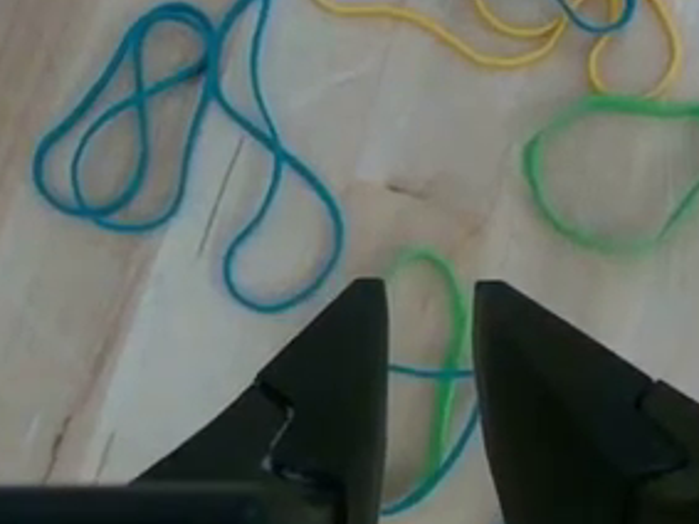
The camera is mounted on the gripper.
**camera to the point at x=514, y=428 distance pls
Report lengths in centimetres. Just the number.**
9.1

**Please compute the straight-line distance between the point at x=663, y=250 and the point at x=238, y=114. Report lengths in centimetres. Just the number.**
13.3

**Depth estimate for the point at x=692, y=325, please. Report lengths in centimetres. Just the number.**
23.6

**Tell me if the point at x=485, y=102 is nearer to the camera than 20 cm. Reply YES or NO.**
NO.

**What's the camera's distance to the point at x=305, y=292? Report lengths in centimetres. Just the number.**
22.8

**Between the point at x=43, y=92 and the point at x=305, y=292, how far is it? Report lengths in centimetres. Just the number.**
9.6

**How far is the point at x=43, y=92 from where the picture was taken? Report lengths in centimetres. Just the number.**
23.3

